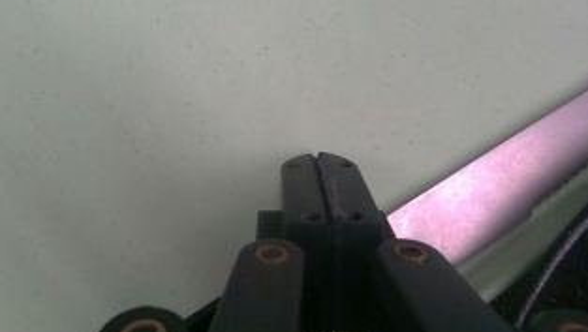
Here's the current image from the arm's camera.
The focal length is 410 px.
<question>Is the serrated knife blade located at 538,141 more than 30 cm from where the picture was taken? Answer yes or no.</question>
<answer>no</answer>
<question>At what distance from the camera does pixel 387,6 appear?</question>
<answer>about 12 cm</answer>
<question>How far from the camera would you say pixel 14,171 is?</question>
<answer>about 11 cm</answer>
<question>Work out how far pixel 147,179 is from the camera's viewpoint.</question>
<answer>about 11 cm</answer>
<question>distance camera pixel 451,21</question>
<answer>about 12 cm</answer>
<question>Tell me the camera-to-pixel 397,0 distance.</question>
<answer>about 12 cm</answer>
